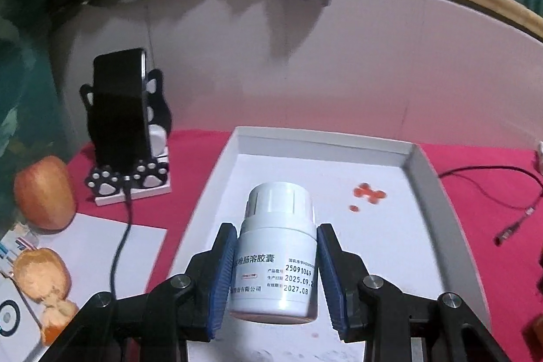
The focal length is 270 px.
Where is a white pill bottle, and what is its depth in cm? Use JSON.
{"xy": [276, 258], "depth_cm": 9.5}
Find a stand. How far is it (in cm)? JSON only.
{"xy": [160, 109], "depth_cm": 33.7}
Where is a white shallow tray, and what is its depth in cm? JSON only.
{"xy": [427, 188], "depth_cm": 29.4}
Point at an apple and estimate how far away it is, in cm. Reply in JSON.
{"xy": [44, 194], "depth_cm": 20.9}
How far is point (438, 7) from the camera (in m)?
0.29
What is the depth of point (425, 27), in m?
0.31
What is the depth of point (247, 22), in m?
0.32
